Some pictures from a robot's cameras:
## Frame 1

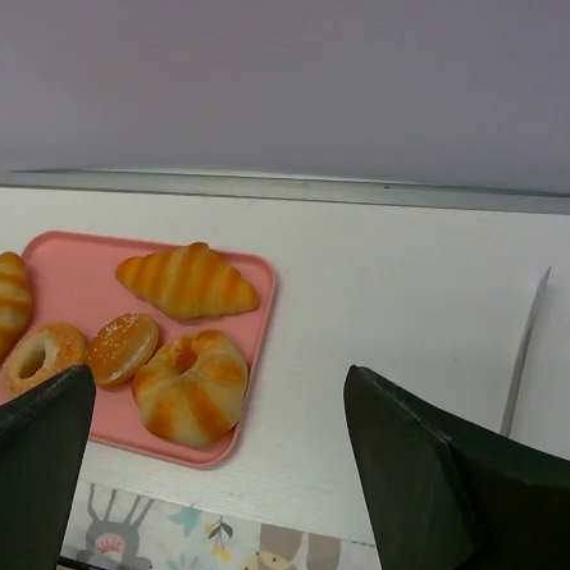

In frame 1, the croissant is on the left.
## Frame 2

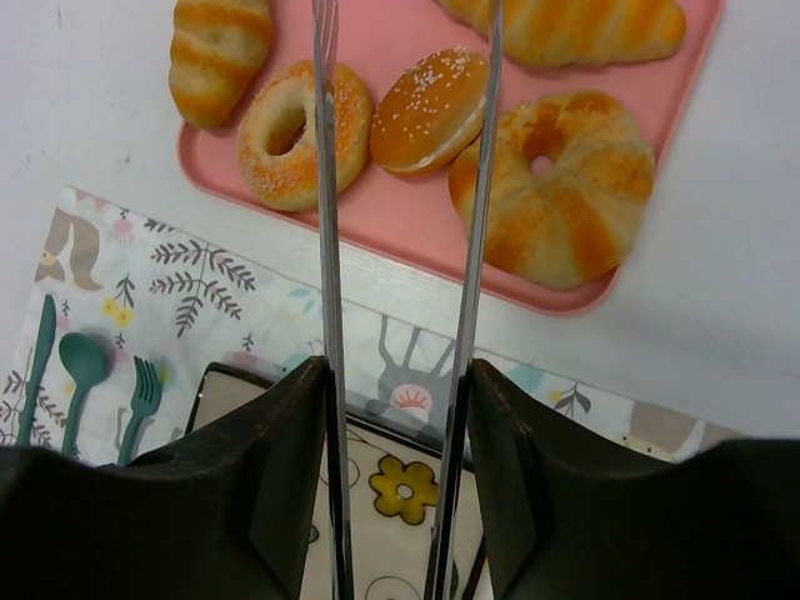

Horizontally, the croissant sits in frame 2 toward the right.
